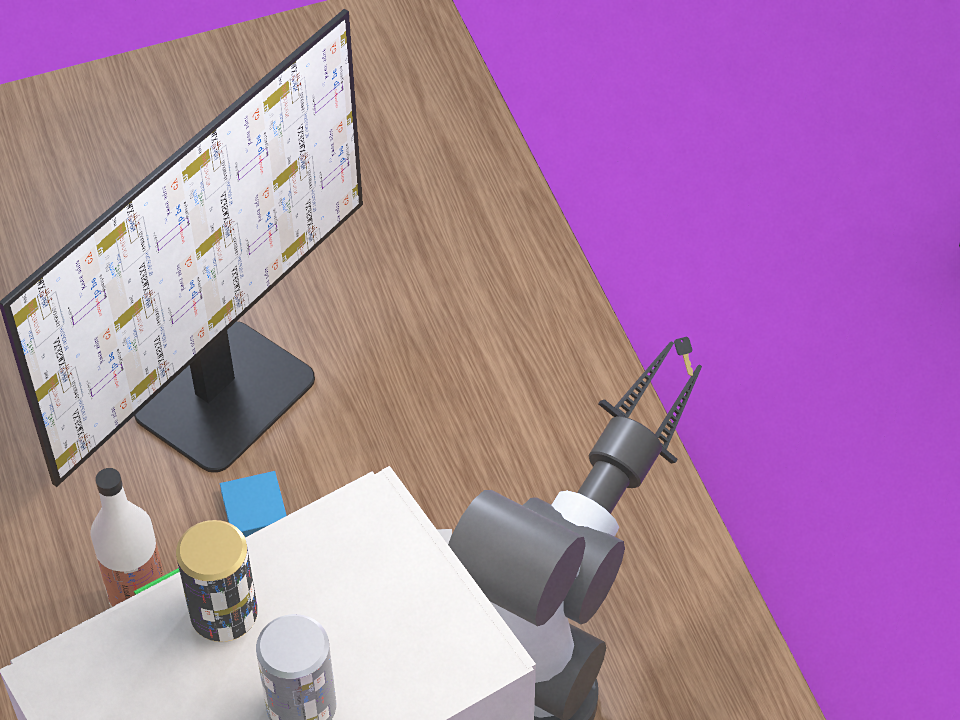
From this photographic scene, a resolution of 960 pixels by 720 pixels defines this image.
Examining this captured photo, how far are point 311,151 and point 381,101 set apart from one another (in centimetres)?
52.6

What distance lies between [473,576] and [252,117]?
71.8cm

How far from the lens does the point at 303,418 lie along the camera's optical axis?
2.966 m

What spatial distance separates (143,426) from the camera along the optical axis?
9.683 feet

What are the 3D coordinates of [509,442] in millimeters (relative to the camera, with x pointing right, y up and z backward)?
(41, -114, -2940)

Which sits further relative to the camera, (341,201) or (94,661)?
(341,201)

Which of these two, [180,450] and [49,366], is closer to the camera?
[49,366]

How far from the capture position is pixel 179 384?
2989mm

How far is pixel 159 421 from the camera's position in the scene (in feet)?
9.683

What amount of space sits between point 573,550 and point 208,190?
72.0cm

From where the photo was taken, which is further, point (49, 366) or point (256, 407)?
point (256, 407)

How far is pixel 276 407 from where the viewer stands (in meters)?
2.965

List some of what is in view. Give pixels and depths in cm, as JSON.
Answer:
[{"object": "key", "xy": [684, 350], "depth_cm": 258.7}, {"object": "monitor", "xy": [194, 275], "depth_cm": 274.3}]

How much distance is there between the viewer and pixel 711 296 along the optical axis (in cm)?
422.4

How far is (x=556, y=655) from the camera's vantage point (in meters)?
2.497

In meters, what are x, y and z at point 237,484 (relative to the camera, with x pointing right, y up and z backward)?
(-0.327, -0.168, -2.871)

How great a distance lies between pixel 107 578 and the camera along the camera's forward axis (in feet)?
8.771

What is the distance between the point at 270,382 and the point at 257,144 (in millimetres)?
419
